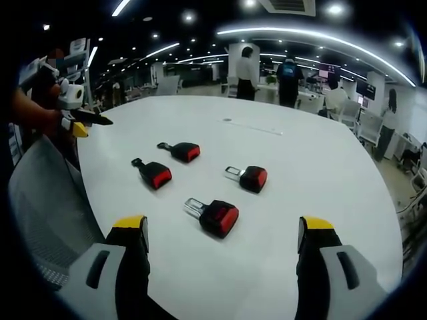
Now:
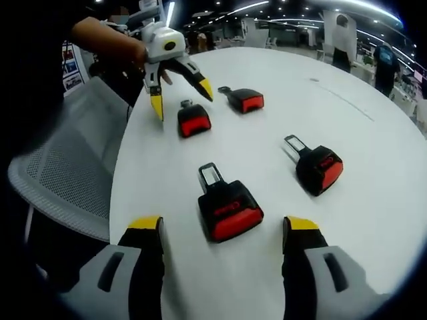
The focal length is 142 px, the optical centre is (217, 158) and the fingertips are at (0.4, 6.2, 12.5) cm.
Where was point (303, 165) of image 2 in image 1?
[243, 179]
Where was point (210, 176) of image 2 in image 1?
[196, 204]
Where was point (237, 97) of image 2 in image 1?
[181, 151]
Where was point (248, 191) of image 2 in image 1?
[224, 202]
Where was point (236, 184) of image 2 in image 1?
[215, 202]
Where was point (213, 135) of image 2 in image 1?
[175, 183]
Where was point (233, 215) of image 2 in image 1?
[224, 215]
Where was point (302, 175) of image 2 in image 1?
[245, 184]
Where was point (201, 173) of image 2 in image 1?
[188, 205]
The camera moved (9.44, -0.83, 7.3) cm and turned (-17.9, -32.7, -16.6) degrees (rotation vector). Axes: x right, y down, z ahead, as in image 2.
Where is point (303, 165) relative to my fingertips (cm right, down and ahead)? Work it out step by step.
Same point in image 1: (243, 179)
Lens distortion: too large to triangulate
Depth by eye ≈ 14.3 cm
Right of the camera ≈ 10.0 cm
Down from the camera ≈ 0.8 cm
From the fingertips = (right, down, depth) − fingertips = (10.0, 0.8, 14.3) − (0.4, 6.2, 12.5) = (9.6, -5.4, 1.8) cm
Would closing now pinch that exact spot? no
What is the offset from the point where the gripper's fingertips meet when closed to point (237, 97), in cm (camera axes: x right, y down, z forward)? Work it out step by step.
Same point in image 1: (181, 151)
Lens distortion: too large to triangulate
Depth by eye ≈ 25.5 cm
Right of the camera ≈ 3.9 cm
Down from the camera ≈ -11.9 cm
From the fingertips = (right, down, depth) − fingertips = (3.9, -11.9, 25.5) − (0.4, 6.2, 12.5) = (3.5, -18.1, 13.0) cm
Would closing now pinch that exact spot? no
